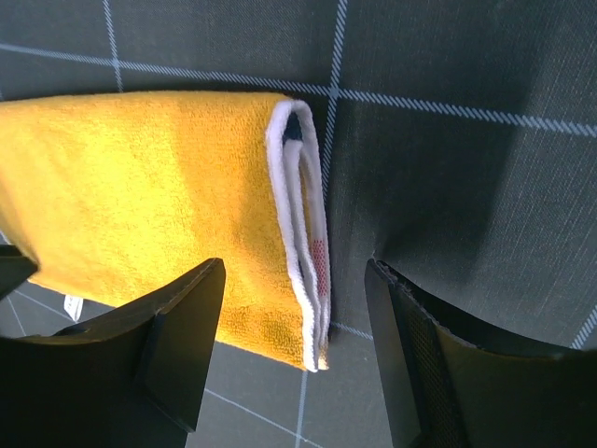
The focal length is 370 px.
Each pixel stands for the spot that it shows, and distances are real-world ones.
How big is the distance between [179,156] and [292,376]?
14.2 cm

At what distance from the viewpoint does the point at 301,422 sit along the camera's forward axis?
23.1 cm

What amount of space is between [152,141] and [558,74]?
0.143 metres

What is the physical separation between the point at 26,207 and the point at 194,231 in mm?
136

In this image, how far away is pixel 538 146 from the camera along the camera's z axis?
11.1 centimetres

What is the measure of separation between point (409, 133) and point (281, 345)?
0.110 meters

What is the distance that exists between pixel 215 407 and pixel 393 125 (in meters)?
0.245

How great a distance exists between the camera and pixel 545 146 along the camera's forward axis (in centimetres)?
11.1

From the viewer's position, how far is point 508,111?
11.1 cm

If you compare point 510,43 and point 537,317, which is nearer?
point 510,43

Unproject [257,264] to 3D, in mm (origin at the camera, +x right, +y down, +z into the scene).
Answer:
(-18, 18, 157)

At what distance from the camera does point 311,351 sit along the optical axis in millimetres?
164

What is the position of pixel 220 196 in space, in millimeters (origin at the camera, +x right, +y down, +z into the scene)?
(-33, -11, 150)

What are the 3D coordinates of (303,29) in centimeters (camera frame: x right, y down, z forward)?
(0.1, -6.8, 12.7)

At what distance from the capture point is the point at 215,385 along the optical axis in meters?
0.257

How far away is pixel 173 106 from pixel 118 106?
0.103 feet

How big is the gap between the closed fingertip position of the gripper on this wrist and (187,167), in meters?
0.060

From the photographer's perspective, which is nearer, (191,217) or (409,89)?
(409,89)

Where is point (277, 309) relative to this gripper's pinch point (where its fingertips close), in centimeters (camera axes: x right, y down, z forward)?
(-0.7, 2.1, 1.7)

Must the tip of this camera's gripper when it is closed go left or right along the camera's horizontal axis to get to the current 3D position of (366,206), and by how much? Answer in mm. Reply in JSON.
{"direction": "right", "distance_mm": 29}

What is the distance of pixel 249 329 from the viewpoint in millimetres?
178

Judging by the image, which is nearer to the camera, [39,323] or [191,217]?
[191,217]

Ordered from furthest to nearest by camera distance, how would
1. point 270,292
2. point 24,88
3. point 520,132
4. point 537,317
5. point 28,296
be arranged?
point 28,296
point 24,88
point 270,292
point 537,317
point 520,132

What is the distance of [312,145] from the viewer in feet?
0.449

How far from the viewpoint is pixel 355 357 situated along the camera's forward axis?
18.5 cm

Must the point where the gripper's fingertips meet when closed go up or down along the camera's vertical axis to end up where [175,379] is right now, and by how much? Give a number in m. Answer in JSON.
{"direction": "down", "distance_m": 0.023}

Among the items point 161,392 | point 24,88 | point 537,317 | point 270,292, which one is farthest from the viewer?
point 24,88
